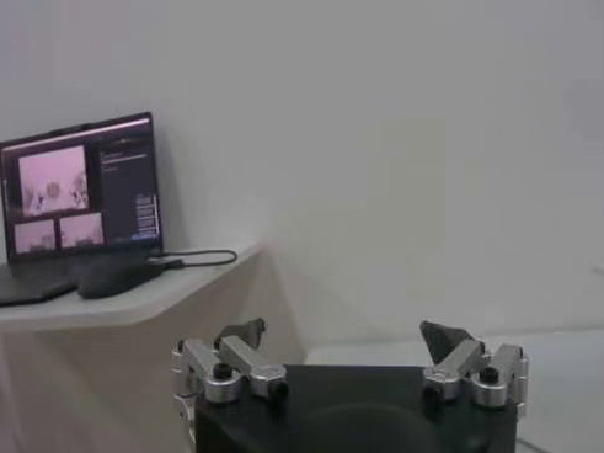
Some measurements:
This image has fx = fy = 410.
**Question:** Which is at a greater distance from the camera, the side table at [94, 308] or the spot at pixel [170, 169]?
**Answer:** the spot at pixel [170, 169]

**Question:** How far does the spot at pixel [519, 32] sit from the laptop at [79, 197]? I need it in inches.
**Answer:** 31.5 in

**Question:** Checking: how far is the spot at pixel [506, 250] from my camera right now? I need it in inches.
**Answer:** 25.0 in

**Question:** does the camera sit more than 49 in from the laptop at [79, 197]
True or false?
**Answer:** false

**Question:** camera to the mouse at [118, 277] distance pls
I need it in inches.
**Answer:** 19.0 in

